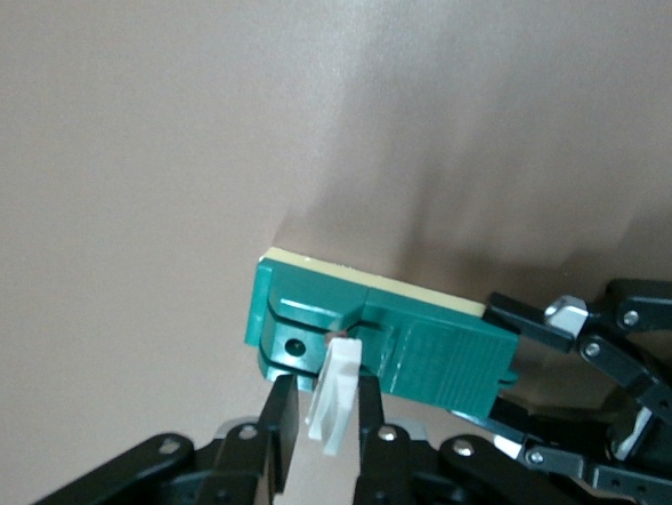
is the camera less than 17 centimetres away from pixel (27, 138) no
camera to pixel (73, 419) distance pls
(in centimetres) 27.5 centimetres or so.
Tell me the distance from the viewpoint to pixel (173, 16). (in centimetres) About 19.0 centimetres from the camera.
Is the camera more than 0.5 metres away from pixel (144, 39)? no
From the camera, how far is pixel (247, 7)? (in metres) Approximately 0.184 metres.
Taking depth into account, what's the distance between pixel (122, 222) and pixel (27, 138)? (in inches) About 2.4 inches.
